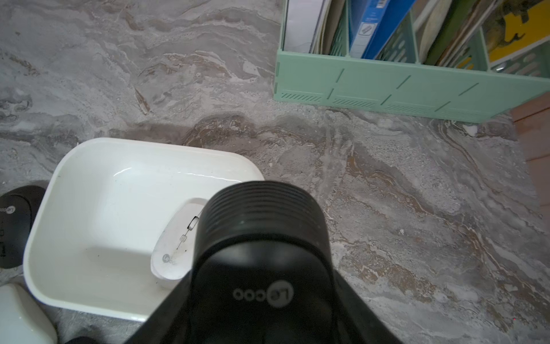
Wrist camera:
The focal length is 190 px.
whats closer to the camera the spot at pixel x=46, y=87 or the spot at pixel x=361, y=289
the spot at pixel x=361, y=289
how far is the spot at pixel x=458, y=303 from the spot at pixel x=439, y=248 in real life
6.2 centimeters
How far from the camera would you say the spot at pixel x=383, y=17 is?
21.7 centimeters
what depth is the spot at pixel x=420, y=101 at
27.2 centimeters
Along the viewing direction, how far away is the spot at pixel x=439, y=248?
26.0 centimeters
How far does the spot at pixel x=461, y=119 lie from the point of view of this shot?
29.8 centimeters
